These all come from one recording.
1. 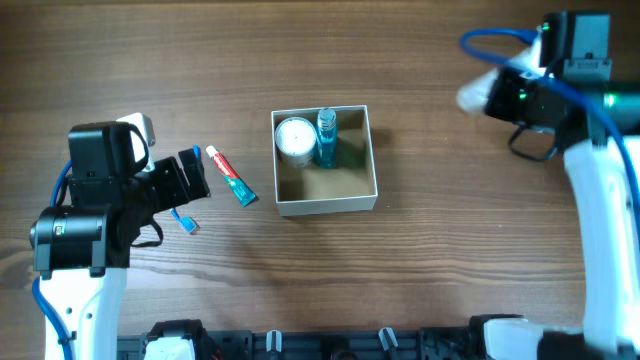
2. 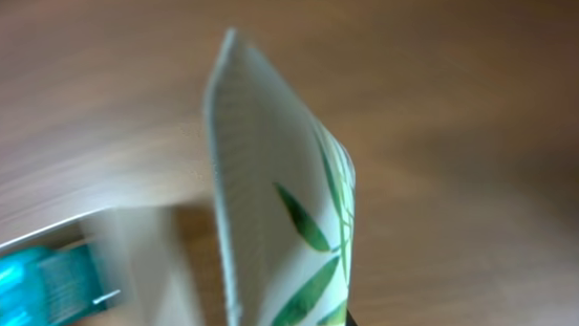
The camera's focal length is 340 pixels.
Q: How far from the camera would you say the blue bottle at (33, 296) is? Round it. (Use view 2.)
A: 12 inches
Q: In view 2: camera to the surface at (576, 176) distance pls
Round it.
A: 13 inches
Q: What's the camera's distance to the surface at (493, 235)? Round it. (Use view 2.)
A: 13 inches
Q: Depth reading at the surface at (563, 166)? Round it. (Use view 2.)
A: 13 inches
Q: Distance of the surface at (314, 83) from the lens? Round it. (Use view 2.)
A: 15 inches
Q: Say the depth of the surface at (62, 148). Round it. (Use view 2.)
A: 17 inches
